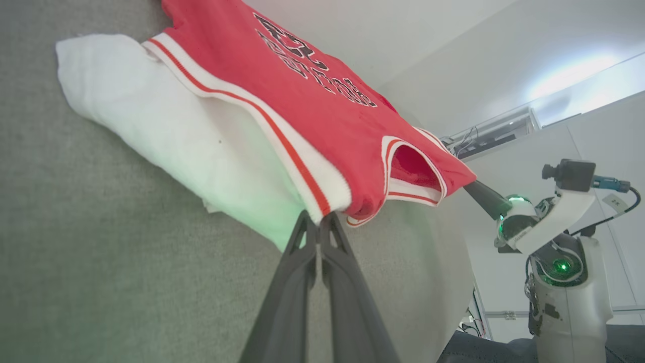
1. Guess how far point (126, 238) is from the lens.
11.8 cm
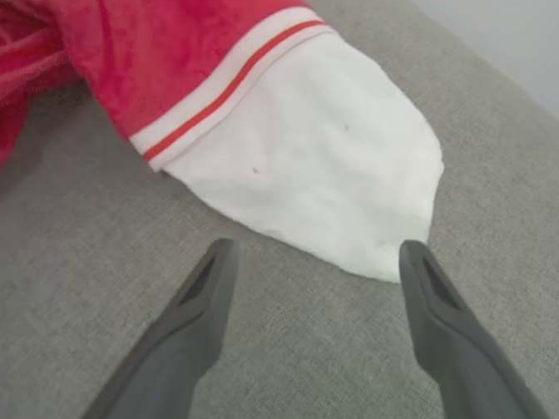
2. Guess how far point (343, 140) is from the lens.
16.2 cm
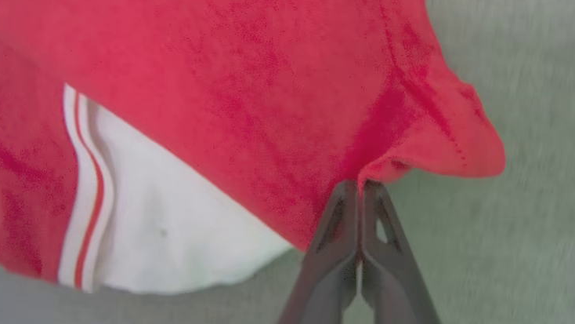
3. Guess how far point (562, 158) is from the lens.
12.6 cm
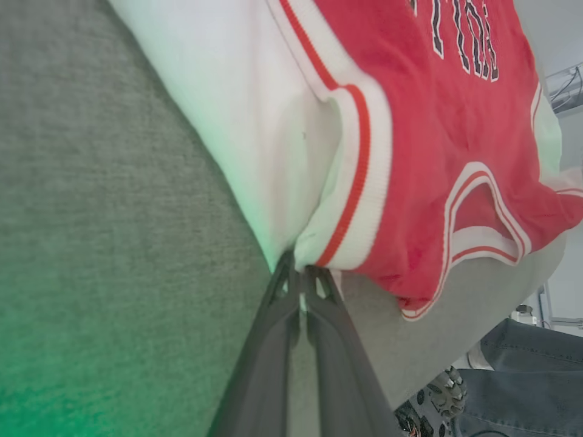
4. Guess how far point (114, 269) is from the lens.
6.3 cm
